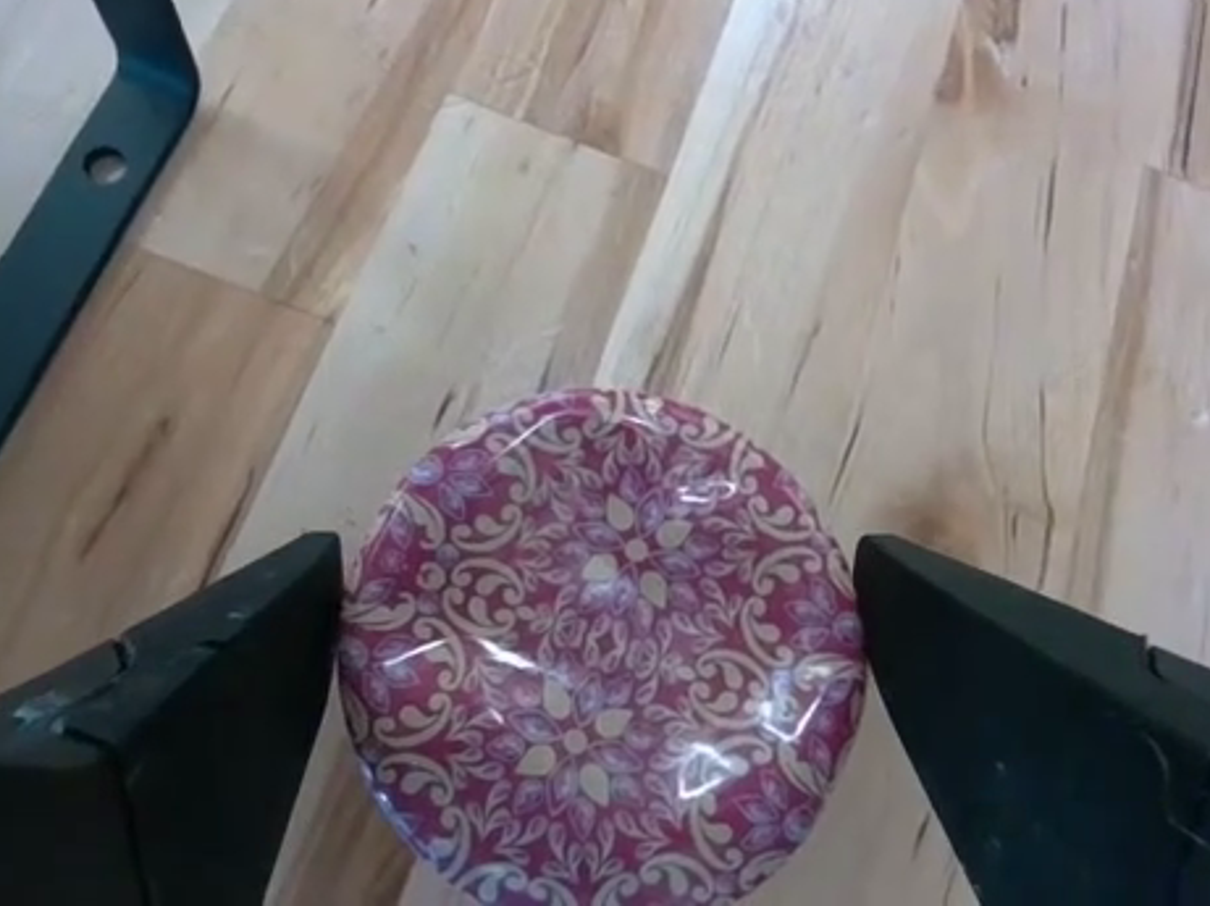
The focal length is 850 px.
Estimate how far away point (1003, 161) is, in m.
0.15
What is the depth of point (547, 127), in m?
0.15
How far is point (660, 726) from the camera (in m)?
0.09
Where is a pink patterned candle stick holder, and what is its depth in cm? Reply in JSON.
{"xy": [594, 636], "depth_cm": 9.2}
